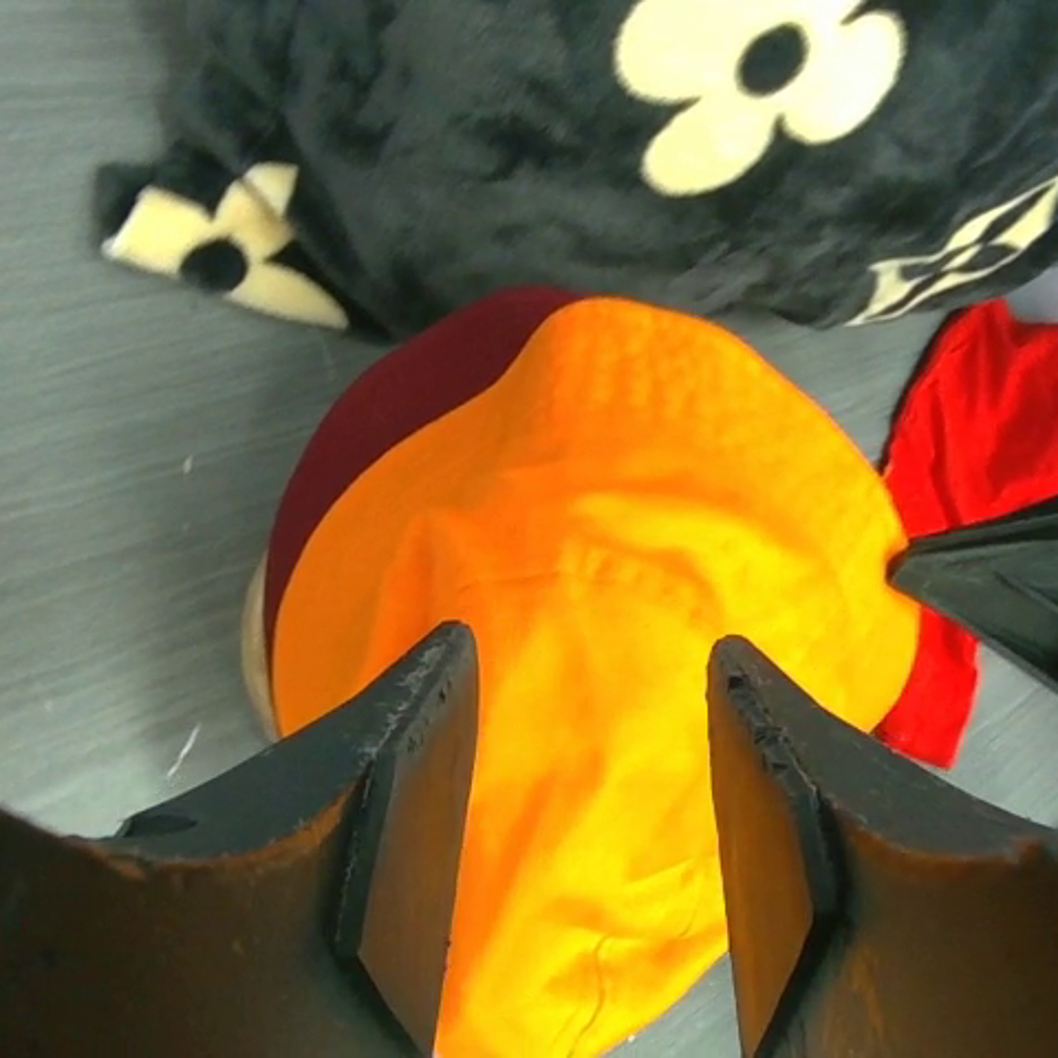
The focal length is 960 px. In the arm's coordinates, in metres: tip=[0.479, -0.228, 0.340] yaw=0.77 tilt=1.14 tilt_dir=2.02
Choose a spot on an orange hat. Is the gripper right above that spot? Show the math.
Orange hat: pixel (596, 552)
Spot straight below the gripper: (179, 681)
Error right in the image ≈ 0.043 m
Error up in the image ≈ 0.026 m
Image right, in the arm's axes = (cos(yaw), sin(yaw)) = (cos(0.77), sin(0.77)) = (0.718, 0.696)
Image up, in the arm's axes = (-sin(yaw), cos(yaw)) = (-0.696, 0.718)
Move = error right · image right + error up · image up = 0.043 · (0.718, 0.696) + 0.026 · (-0.696, 0.718) = (0.013, 0.049) m
Target = tip + move = (0.479, -0.228) + (0.013, 0.049) = (0.492, -0.179) m
Length of the move = √(0.013² + 0.049²) = 0.051 m
Lined up (within 0.02 m)? 0.051 ≥ 0.02, so no
